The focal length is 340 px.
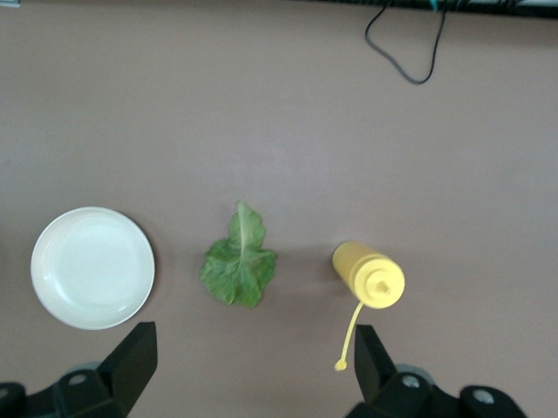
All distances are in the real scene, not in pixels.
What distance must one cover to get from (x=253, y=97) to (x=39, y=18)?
37.6cm

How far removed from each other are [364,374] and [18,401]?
11.5cm

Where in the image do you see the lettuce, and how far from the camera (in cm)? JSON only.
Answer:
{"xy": [237, 261], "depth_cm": 55.1}

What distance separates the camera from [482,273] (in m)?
0.57

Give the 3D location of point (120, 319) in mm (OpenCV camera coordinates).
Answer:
(-262, 178, 548)

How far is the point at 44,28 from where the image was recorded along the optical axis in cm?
55.4

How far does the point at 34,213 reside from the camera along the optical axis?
0.56 metres

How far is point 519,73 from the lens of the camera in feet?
1.85

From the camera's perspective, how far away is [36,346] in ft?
1.87

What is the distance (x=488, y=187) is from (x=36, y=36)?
80.0cm

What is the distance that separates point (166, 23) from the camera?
1.826 ft

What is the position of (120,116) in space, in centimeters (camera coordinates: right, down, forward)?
(-26.8, -15.8, 56.0)

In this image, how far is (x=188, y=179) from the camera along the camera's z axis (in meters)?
0.56

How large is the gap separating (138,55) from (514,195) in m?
0.68

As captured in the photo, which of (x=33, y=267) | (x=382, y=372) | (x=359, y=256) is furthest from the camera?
(x=33, y=267)

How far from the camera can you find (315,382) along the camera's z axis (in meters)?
0.58

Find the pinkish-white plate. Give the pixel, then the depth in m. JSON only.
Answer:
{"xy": [92, 268], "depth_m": 0.561}

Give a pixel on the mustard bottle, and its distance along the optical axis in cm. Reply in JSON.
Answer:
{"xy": [370, 275], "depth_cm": 40.4}

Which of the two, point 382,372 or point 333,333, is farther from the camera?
point 333,333

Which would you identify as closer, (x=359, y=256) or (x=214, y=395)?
(x=359, y=256)
